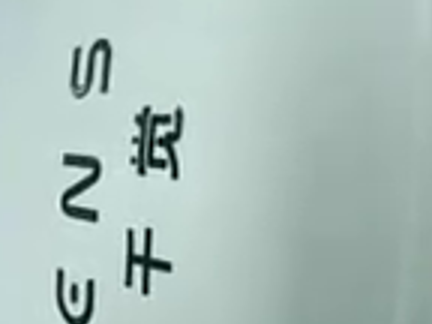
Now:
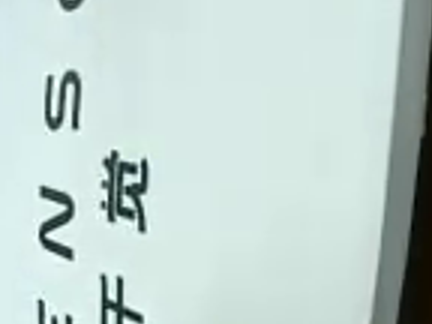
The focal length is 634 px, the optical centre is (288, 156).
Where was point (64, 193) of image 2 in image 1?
[90, 157]
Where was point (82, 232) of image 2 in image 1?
[109, 192]
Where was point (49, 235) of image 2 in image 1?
[72, 201]
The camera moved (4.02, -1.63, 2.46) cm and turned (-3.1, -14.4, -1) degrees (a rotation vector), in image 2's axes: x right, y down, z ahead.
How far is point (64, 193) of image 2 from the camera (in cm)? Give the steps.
In image 1: (90, 157)
Lens distortion: too large to triangulate
Depth by eye ≈ 14.3 cm
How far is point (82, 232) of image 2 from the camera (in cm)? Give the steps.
In image 1: (109, 192)
Lens distortion: too large to triangulate
Depth by eye ≈ 13.9 cm
